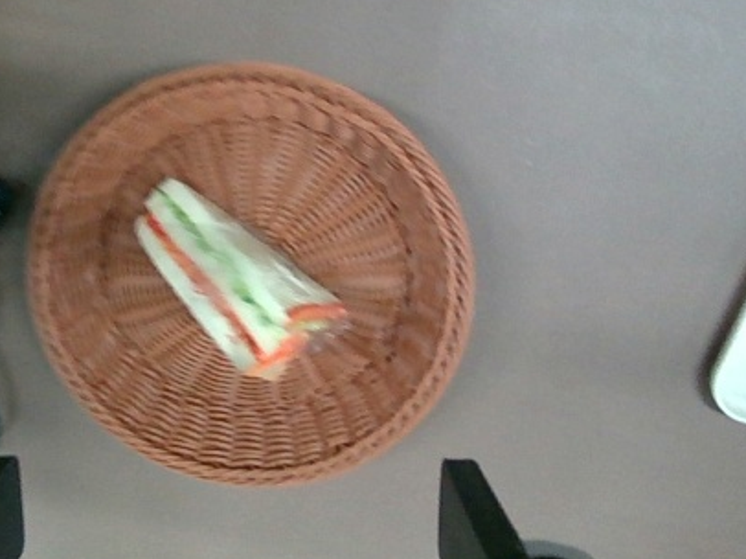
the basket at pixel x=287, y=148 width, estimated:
30cm.
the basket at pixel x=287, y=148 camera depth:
49cm.
